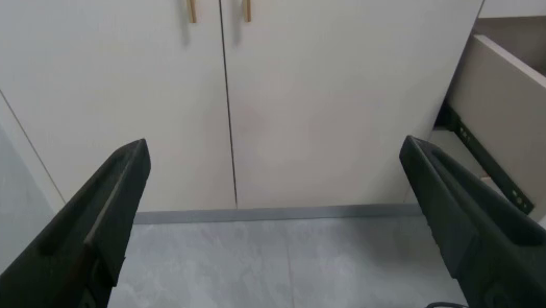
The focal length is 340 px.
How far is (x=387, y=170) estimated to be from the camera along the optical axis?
80.9 centimetres

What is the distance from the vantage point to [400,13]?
56.3 cm

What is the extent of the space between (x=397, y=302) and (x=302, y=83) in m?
0.571

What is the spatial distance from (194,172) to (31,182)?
0.345 meters

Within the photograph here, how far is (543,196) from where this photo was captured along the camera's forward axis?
524mm

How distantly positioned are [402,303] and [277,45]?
65.9 centimetres

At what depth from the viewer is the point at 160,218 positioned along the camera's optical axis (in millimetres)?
920

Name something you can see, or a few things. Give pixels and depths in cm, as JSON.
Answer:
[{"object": "cabinet doors", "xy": [232, 88], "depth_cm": 61.7}]

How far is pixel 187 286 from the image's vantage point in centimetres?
81.9

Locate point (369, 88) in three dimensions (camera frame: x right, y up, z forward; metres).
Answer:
(0.179, 0.122, 0.649)

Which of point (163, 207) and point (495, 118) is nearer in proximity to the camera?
point (495, 118)

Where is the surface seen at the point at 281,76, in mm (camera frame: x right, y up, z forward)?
(15, 137, 614)

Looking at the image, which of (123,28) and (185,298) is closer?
(123,28)

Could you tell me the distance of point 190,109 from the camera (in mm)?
636

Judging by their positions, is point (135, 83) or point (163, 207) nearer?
point (135, 83)

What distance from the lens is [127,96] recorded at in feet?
1.973

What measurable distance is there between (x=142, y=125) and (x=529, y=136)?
2.145 feet

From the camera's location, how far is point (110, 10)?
505 mm
